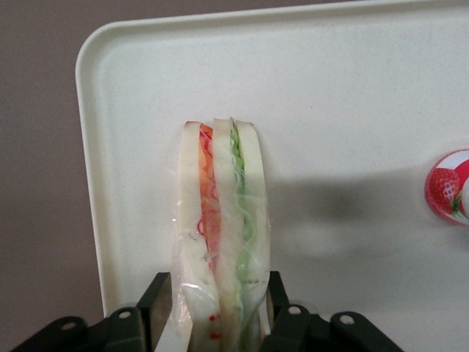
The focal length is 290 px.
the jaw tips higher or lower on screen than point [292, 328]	Higher.
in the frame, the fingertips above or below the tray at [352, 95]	Below.
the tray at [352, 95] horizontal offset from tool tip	Right by 9 cm.
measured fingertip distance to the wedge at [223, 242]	4 cm.
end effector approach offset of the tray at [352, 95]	4 cm.
